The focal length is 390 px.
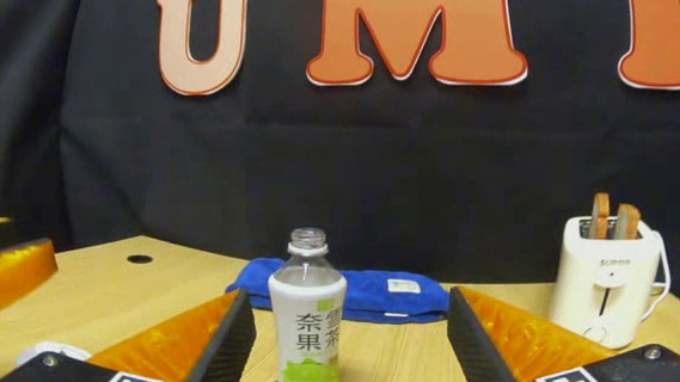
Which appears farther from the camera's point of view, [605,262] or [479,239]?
[479,239]

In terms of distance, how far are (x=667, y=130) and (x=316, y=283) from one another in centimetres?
50.9

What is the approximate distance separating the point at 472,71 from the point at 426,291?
353 millimetres

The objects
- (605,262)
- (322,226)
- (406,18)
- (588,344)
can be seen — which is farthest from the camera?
(322,226)

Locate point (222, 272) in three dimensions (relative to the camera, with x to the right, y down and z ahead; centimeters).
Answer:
(-20.3, 16.9, 63.3)

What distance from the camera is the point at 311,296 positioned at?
245 mm

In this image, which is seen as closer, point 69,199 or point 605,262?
point 605,262

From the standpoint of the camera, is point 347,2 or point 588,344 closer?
point 588,344

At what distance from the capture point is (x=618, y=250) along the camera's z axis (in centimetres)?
30.4

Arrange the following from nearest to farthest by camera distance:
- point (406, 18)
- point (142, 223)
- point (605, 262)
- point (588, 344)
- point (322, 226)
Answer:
point (588, 344), point (605, 262), point (406, 18), point (322, 226), point (142, 223)

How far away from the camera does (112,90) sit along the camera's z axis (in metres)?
0.705

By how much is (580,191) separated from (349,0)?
1.540 ft

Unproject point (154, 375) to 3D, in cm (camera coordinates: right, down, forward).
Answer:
(-5.1, 6.2, 8.6)

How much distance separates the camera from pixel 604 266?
308mm

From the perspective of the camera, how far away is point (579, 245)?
0.336 m

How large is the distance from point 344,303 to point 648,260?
378 millimetres

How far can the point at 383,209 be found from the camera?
566 mm

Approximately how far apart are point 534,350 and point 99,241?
93.0 cm

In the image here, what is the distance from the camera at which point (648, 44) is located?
353 mm

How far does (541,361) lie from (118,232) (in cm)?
88.6

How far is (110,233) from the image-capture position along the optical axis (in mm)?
766

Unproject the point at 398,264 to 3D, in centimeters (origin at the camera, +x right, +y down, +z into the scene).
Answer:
(9.1, 13.4, 58.4)

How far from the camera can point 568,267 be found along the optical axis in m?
0.342
